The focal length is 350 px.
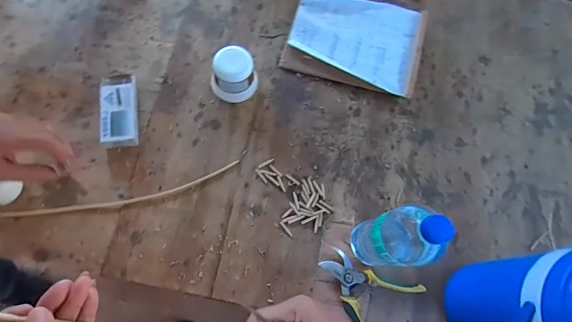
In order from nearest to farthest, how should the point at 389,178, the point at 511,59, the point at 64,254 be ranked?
the point at 64,254, the point at 389,178, the point at 511,59

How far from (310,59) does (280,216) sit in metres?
0.34

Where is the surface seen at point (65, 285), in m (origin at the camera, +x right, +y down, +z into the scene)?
(-0.188, 0.106, 0.280)

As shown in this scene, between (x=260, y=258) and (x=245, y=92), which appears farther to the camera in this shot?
(x=245, y=92)

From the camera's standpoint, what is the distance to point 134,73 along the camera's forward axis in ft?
2.33

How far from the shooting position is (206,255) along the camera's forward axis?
60.9cm

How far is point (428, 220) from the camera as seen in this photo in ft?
1.30

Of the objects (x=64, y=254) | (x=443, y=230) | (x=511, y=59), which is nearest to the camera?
(x=443, y=230)

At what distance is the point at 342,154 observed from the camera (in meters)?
0.70

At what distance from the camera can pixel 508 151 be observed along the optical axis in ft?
2.40

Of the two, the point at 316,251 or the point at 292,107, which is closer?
the point at 316,251

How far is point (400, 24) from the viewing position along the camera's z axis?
0.79 m

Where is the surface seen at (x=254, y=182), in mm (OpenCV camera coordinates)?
(-62, 42, 660)

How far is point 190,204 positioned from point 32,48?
1.527 feet

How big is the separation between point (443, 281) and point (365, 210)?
18.2 centimetres

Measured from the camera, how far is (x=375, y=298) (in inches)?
24.36

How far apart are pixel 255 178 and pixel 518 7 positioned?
731mm

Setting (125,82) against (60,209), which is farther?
(125,82)

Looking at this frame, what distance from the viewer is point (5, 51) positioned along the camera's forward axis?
0.72 metres

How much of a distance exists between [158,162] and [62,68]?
297 millimetres

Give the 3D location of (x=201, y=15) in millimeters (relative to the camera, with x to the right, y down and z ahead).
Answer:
(-189, -322, 761)

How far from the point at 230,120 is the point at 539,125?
648mm

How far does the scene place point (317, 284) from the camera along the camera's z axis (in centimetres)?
61.5
